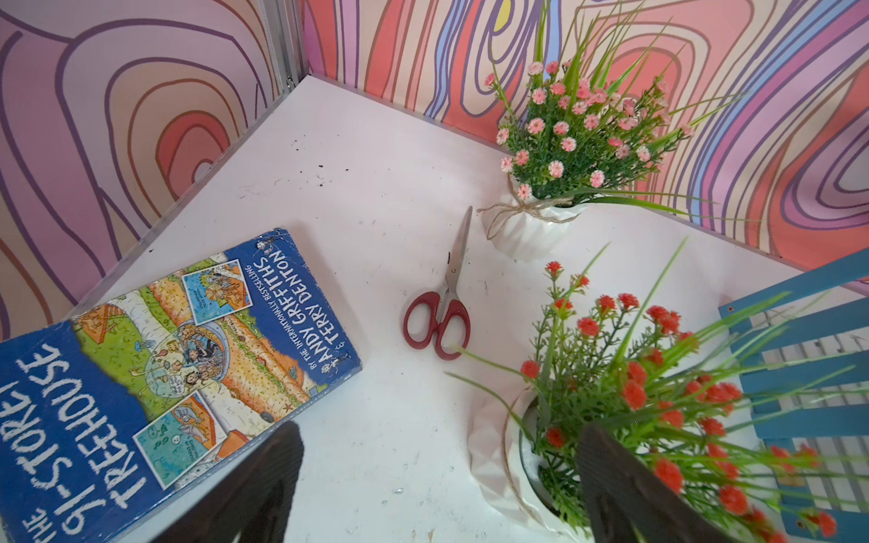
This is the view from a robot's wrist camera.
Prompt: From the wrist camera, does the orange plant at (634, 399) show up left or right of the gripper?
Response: Right

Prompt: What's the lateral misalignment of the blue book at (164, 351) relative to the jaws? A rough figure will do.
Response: Left 189 mm

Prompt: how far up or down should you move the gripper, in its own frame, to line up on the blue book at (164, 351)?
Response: Down 56 mm

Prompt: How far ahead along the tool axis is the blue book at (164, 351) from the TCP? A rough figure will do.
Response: 101 mm

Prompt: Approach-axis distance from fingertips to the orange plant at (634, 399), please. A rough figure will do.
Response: 20 mm

